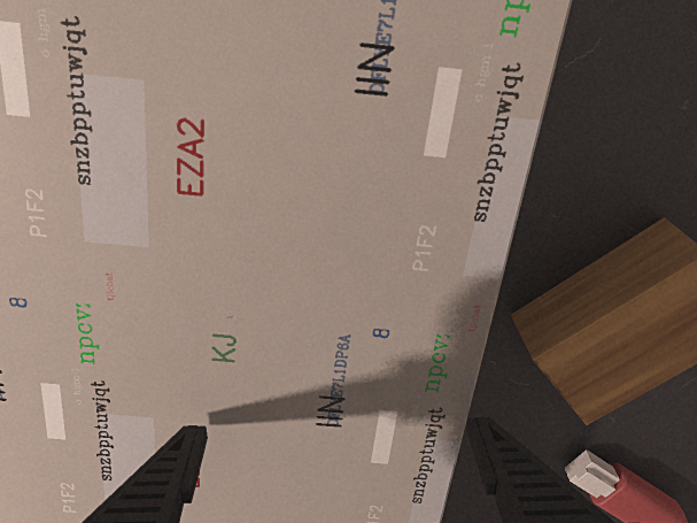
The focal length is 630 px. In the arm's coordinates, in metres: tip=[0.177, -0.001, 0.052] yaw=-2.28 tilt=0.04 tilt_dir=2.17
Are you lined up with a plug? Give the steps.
Plug: at (624, 492)
Where the gripper would land: (336, 417)
Gap right in the picture ≈ 0.105 m
Gap up in the picture ≈ -0.068 m
Picture right, in the arm's axes = (cos(yaw), sin(yaw)) = (cos(-2.28), sin(-2.28)) = (-0.651, -0.759)
Picture up, in the arm's axes = (-sin(yaw), cos(yaw)) = (0.759, -0.651)
Move = gap right × picture right + gap up × picture up = 0.105 × (-0.651, -0.759) + (-0.068) × (0.759, -0.651) = (-0.120, -0.035) m
New position = tip + move = (0.177, -0.001) + (-0.120, -0.035) = (0.057, -0.036) m
Distance to move = √((-0.120)² + (-0.035)²) = 0.125 m
Lined up (within 0.02 m)? 0.125 ≥ 0.02, so no
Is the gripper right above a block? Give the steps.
Block: at (618, 322)
Where the gripper would land: (336, 417)
Gap right in the picture ≈ 0.083 m
Gap up in the picture ≈ 0.016 m
Picture right, in the arm's axes = (cos(yaw), sin(yaw)) = (cos(-2.28), sin(-2.28)) = (-0.651, -0.759)
Picture up, in the arm's axes = (-sin(yaw), cos(yaw)) = (0.759, -0.651)
Move = gap right × picture right + gap up × picture up = 0.083 × (-0.651, -0.759) + 0.016 × (0.759, -0.651) = (-0.042, -0.073) m
New position = tip + move = (0.177, -0.001) + (-0.042, -0.073) = (0.135, -0.074) m
Distance to move = √((-0.042)² + (-0.073)²) = 0.084 m
Lined up (within 0.02 m)? 0.084 ≥ 0.02, so no
